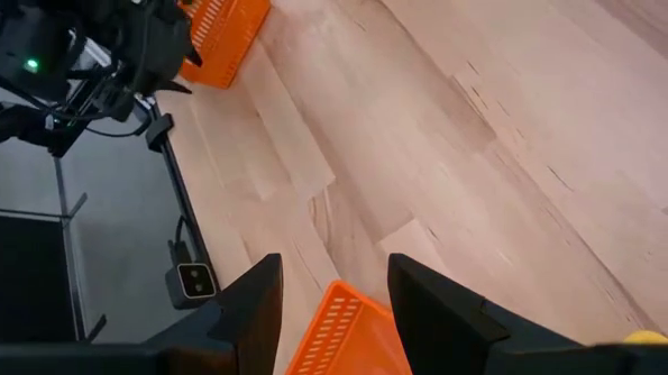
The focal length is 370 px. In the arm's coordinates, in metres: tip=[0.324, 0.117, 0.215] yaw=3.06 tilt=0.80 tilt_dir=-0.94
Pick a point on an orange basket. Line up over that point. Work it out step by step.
Orange basket: pixel (349, 369)
Spot straight below the gripper: (476, 277)
Error right in the image ≈ -0.116 m
Error up in the image ≈ -0.083 m
Image right, in the arm's axes = (cos(yaw), sin(yaw)) = (cos(3.06), sin(3.06)) = (-0.997, 0.082)
Image up, in the arm's axes = (-sin(yaw), cos(yaw)) = (-0.082, -0.997)
Move = error right × image right + error up × image up = -0.116 × (-0.997, 0.082) + (-0.083) × (-0.082, -0.997) = (0.122, 0.073) m
Target = tip + move = (0.324, 0.117) + (0.122, 0.073) = (0.446, 0.190) m
Length of the move = √(0.122² + 0.073²) = 0.142 m
Lined up before the move (within 0.02 m)? 0.142 ≥ 0.02, so no
